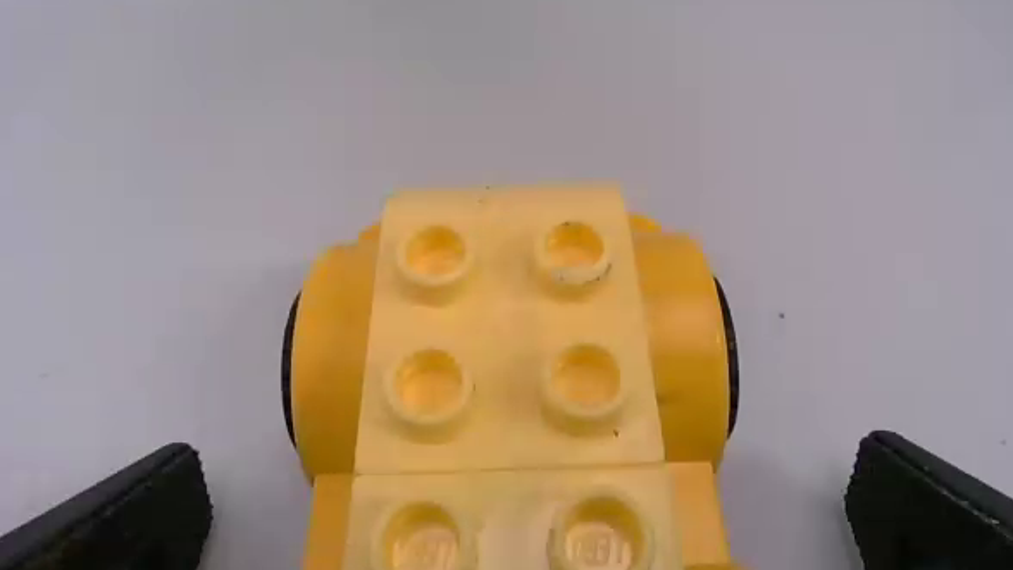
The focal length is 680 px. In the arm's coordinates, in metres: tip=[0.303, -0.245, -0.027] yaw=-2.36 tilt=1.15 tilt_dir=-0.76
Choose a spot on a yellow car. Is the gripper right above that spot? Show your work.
Yellow car: pixel (510, 328)
Spot straight below the gripper: (528, 476)
Error right in the picture: about -0.001 m
Error up in the picture: about 0.006 m
Picture right, in the arm's axes = (cos(yaw), sin(yaw)) = (cos(-2.36), sin(-2.36)) = (-0.710, -0.704)
Picture up, in the arm's axes = (-sin(yaw), cos(yaw)) = (0.704, -0.710)
Move = error right * picture right + error up * picture up = -0.001 * (-0.710, -0.704) + 0.006 * (0.704, -0.710) = (0.005, -0.004) m
Target = tip + move = (0.303, -0.245) + (0.005, -0.004) = (0.308, -0.249) m
Distance to move = sqrt(0.005^2 + (-0.004)^2) = 0.006 m
Lined up (within 0.02 m)? 0.006 < 0.02, so yes
